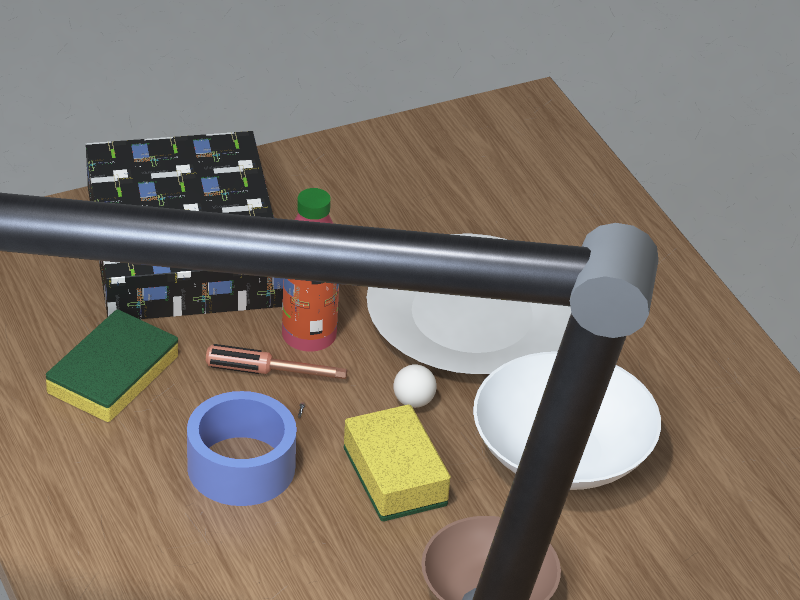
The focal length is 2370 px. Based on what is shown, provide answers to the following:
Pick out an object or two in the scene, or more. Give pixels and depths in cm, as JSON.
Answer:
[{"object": "screwdriver", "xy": [263, 362], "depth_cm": 220.7}, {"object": "sponge", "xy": [396, 462], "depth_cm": 208.9}]

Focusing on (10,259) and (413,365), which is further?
(10,259)

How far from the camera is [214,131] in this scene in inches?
155.55

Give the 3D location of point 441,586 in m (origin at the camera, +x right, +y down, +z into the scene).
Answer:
(0.035, 0.244, 2.018)

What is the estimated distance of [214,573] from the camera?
79.93 inches

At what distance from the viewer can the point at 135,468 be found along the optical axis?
83.45 inches

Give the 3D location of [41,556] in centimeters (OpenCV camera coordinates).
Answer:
(-30.8, 22.0, 203.5)

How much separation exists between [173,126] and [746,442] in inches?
76.70

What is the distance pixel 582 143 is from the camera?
2516 millimetres

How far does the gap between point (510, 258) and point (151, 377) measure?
0.703 m

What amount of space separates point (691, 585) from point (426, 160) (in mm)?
625

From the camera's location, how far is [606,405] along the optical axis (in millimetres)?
2188

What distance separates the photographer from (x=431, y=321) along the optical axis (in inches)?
89.89

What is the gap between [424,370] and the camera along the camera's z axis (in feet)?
7.153

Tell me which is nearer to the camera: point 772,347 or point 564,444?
point 564,444

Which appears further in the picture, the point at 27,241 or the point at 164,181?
the point at 164,181

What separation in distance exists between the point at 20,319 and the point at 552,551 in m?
0.579

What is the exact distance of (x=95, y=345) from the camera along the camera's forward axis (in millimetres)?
2203
